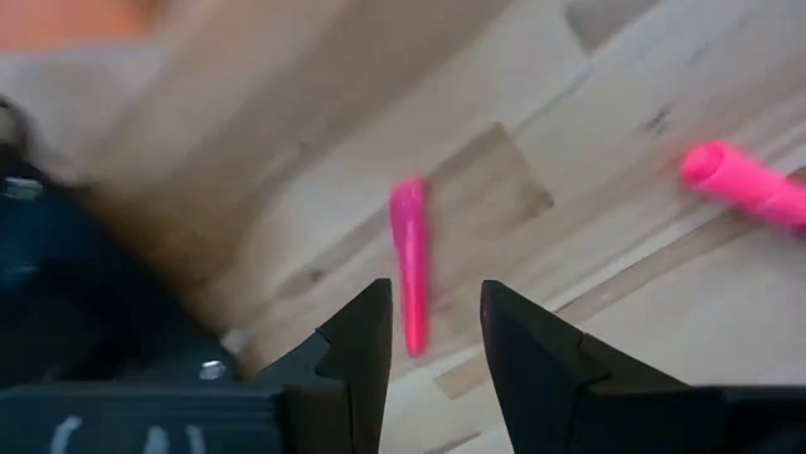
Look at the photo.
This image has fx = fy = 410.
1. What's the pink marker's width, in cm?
1.5 cm
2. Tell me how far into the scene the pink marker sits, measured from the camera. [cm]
18.4 cm
